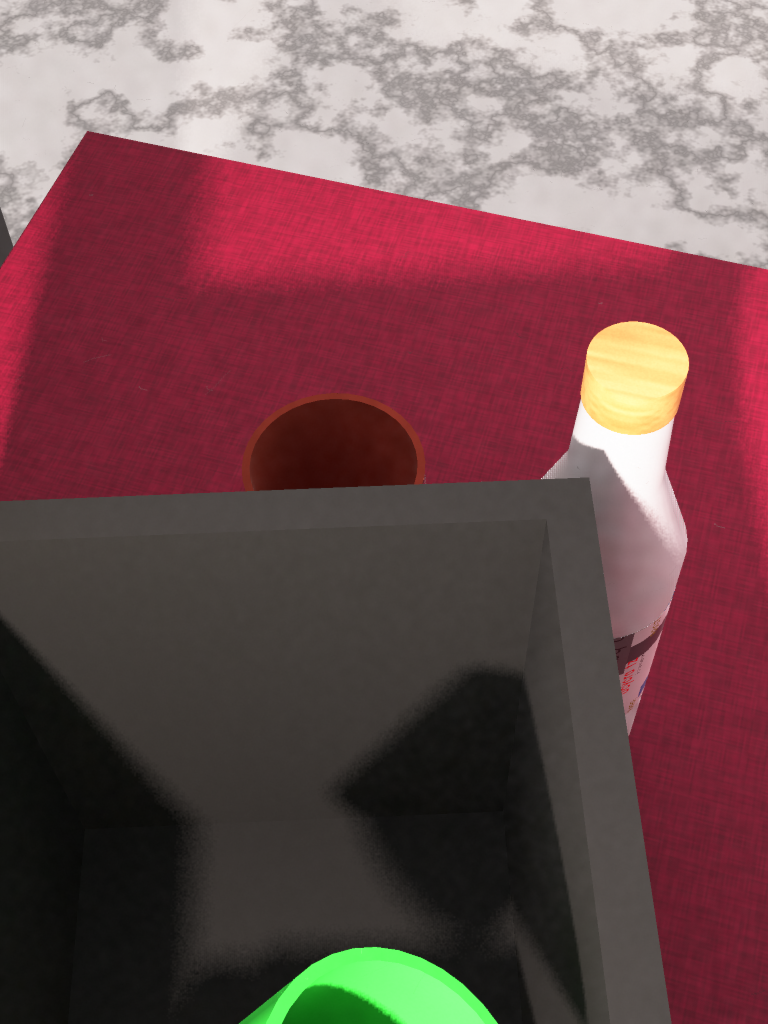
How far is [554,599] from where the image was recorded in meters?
0.376

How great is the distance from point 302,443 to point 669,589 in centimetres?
16.8

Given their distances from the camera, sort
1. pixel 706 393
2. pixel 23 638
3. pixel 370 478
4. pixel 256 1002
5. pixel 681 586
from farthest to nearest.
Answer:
1. pixel 706 393
2. pixel 681 586
3. pixel 370 478
4. pixel 256 1002
5. pixel 23 638

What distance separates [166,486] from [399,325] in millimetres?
153

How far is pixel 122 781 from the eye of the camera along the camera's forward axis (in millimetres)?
526

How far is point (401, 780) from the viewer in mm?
535

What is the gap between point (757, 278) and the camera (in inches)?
28.94

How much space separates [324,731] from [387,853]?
0.088 metres

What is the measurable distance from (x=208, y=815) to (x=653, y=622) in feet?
0.655

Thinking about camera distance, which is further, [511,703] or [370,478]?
[370,478]

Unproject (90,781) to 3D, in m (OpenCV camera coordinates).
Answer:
(-0.112, 0.103, 0.524)

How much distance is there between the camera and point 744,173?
183.1 centimetres

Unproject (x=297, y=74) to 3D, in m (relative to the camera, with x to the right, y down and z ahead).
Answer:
(-0.124, -0.626, 1.960)

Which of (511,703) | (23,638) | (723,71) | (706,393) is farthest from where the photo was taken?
(723,71)

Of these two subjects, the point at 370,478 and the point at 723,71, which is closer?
the point at 370,478

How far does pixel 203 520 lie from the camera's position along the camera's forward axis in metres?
0.388

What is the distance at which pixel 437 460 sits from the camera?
2.200 ft

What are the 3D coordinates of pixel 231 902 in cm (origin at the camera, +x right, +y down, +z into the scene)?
(-6.1, 15.6, 54.6)

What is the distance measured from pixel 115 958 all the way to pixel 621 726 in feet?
0.902

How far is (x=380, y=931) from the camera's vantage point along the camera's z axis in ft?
1.768

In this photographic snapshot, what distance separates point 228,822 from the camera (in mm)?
564

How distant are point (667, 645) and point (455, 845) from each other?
13.5cm

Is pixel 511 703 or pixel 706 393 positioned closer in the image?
pixel 511 703
